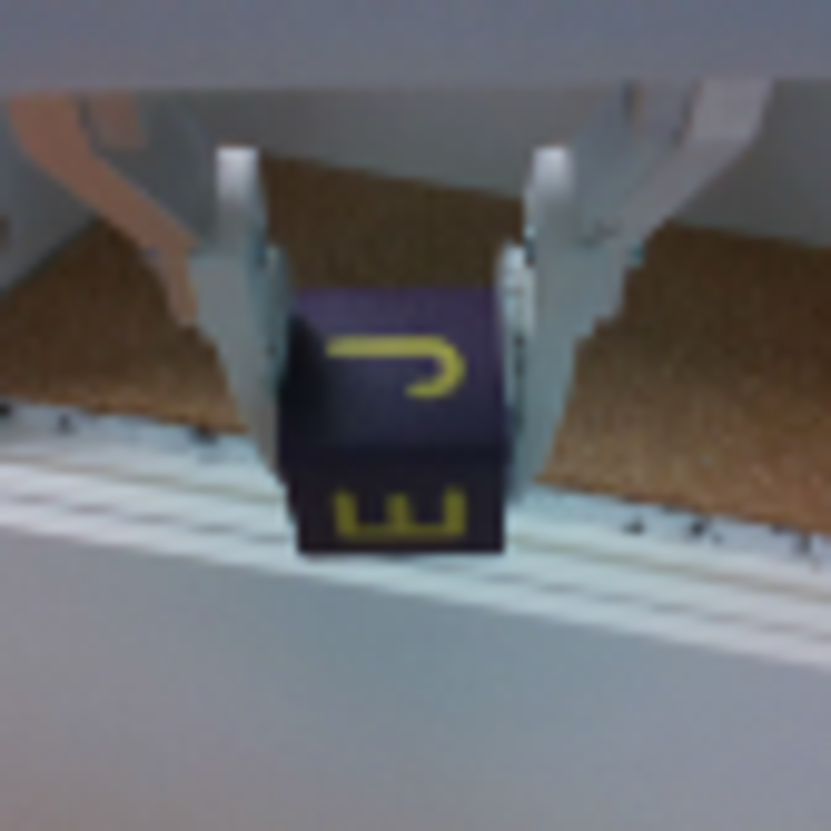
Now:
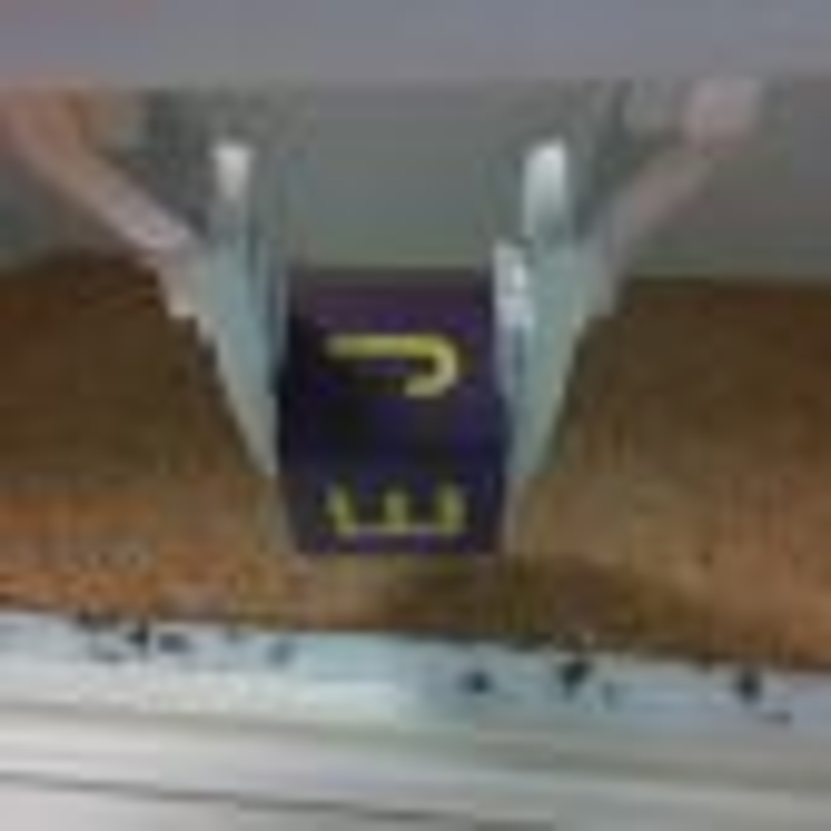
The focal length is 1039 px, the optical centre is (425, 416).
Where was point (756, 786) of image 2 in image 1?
[806, 593]
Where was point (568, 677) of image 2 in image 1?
[695, 528]
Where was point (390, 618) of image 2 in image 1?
[591, 485]
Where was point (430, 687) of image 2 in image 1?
[611, 527]
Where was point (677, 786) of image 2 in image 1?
[764, 590]
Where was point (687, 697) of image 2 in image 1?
[763, 544]
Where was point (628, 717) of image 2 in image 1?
[729, 553]
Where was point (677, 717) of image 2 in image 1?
[757, 555]
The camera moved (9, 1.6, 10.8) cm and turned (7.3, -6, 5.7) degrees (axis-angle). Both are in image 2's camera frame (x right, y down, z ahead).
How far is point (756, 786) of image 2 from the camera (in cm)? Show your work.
Match in image 1: (806, 593)
Lens distortion: small
Without the rotation = (806, 593) rotated by (-7.3, 6, -5.7) degrees = (972, 697)
Shift in x = 972 − 756 = 216 px
Pixels from centre = 972 − 425 = 547 px
Depth = (focal length × move right − pixels from centre × move ahead) / shift = (1039 × 9 − 547 × 10.8) / 216 = (9351 − 5907.6) / 216 = 3443.4 / 216 = 15.9 cm
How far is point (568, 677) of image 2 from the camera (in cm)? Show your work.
Match in image 1: (695, 528)
Lens distortion: small
Without the rotation = (695, 528) rotated by (-7.3, 6, -5.7) degrees = (839, 636)
Shift in x = 839 − 568 = 271 px
Pixels from centre = 839 − 425 = 414 px
Depth = (focal length × move right − pixels from centre × move ahead) / shift = (1039 × 9 − 414 × 10.8) / 271 = (9351 − 4471.2) / 271 = 4879.8 / 271 = 18.0 cm
